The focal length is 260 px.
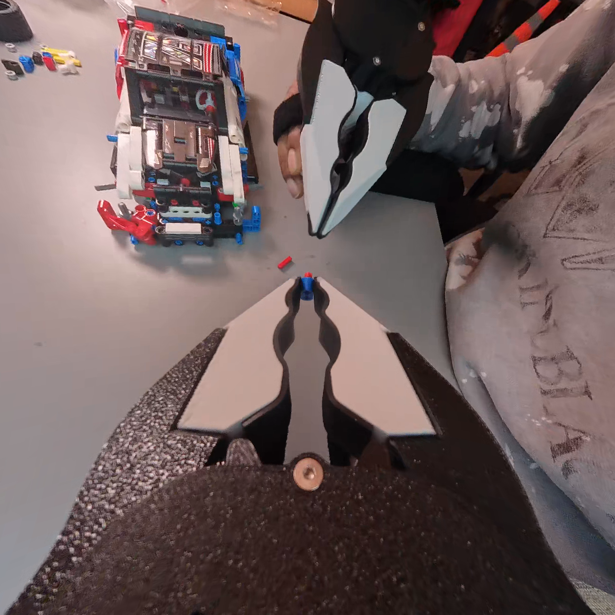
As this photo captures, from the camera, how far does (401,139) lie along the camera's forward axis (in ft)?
0.573

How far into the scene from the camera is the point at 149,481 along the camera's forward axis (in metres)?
0.054

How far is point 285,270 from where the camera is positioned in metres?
0.229

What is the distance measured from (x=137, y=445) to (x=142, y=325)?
14.4 centimetres

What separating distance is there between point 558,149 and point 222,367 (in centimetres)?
29.9

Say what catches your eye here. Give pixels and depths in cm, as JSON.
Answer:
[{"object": "small blue connector", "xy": [306, 287], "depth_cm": 14.2}, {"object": "tyre", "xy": [13, 23], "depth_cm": 27.1}, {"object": "loose red pin", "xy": [284, 262], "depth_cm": 22.7}, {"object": "brick-built toy car", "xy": [179, 133], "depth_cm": 20.4}, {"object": "grey table", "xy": [83, 316], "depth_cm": 17.5}]

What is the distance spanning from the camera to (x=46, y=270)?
182 mm

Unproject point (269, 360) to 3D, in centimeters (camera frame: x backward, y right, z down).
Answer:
(-8.3, -1.2, 1.7)

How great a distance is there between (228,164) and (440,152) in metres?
0.277

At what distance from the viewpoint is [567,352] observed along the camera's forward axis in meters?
0.165

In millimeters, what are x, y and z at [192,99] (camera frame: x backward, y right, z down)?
(-234, -104, -189)

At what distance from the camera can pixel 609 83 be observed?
19.4cm

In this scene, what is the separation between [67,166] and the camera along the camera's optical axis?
22.5cm

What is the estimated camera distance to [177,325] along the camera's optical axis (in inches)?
7.35

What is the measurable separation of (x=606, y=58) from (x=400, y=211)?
0.204 meters

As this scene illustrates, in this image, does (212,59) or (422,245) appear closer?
(212,59)

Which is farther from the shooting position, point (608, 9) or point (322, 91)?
point (608, 9)
